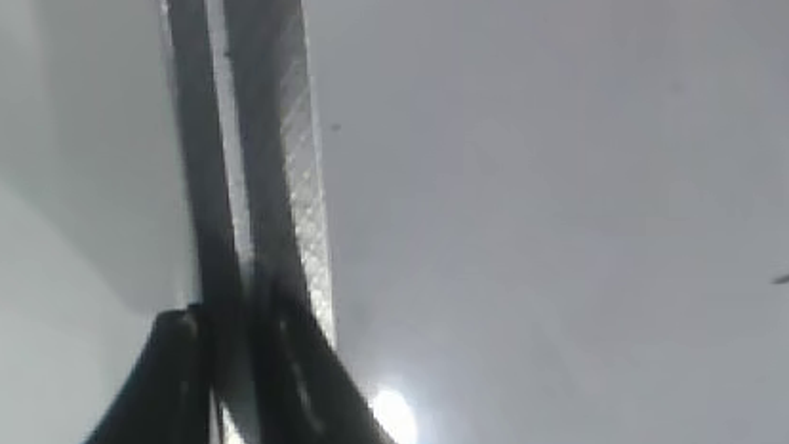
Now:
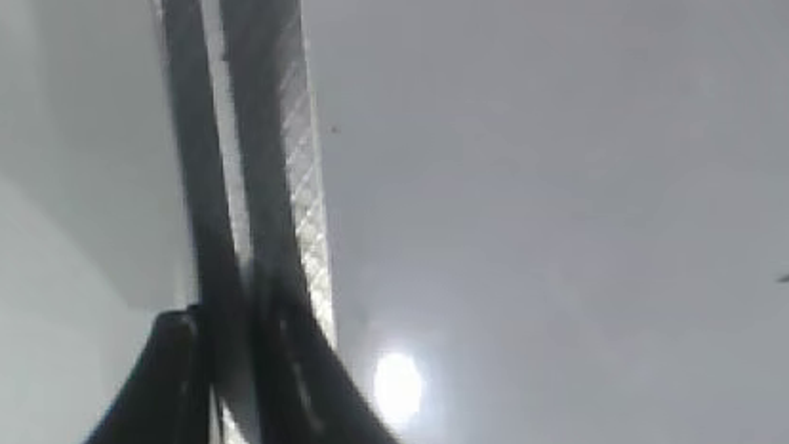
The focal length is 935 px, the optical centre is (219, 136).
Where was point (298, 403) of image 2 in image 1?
on the gripper
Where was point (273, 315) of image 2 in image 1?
on the gripper
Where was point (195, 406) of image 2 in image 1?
on the gripper
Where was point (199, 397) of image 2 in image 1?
on the gripper
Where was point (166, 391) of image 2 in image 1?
on the gripper
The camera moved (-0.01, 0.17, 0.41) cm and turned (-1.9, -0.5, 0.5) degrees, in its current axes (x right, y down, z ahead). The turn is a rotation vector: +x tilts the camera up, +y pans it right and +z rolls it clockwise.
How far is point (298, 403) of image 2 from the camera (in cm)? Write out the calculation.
In image 1: it moves with the camera, so can't triangulate
Depth by eye ≈ 9.3 cm
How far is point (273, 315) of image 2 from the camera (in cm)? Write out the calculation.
In image 1: it moves with the camera, so can't triangulate
Depth by eye ≈ 11.3 cm
